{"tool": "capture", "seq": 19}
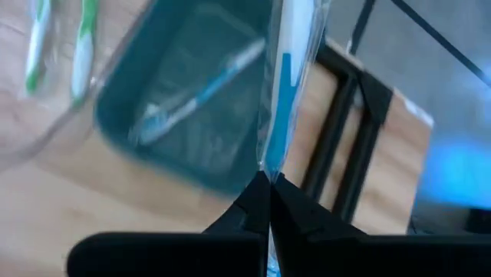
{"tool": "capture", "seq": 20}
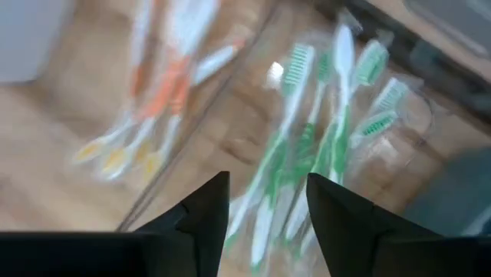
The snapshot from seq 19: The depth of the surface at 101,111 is 237 millimetres.
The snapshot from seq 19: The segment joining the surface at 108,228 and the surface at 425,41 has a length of 2053 millimetres.
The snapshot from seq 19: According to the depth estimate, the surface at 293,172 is 311 millimetres from the camera.
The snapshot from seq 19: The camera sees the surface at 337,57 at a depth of 326 millimetres.
